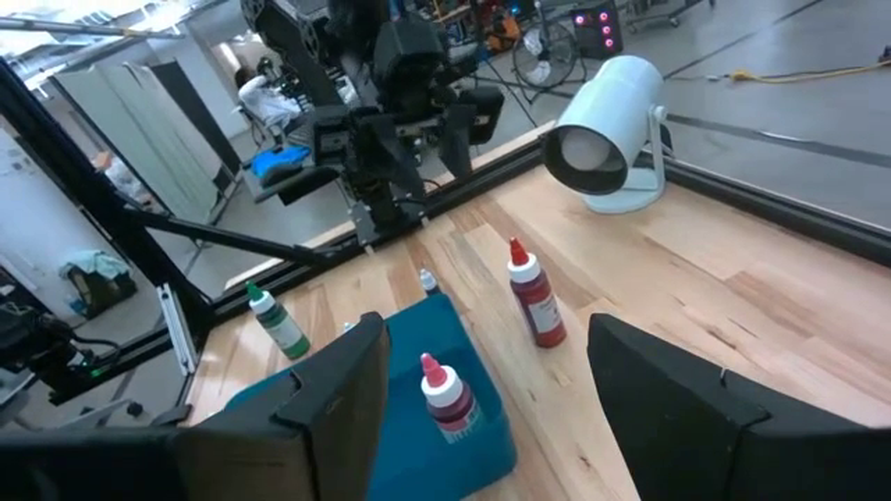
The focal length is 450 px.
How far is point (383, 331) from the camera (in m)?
0.10
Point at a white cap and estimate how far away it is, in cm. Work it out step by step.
Pixel: (443, 395)
Endpoints: (426, 398), (459, 377)
Apparent size = √((459 − 426)² + (398 − 377)²) = 39 px
Real size ≈ 2.7 cm
Depth = focal length × real size ÷ apparent size = 450 × 2.7 ÷ 39 = 31.2 cm
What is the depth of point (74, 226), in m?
3.58
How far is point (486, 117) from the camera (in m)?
0.45
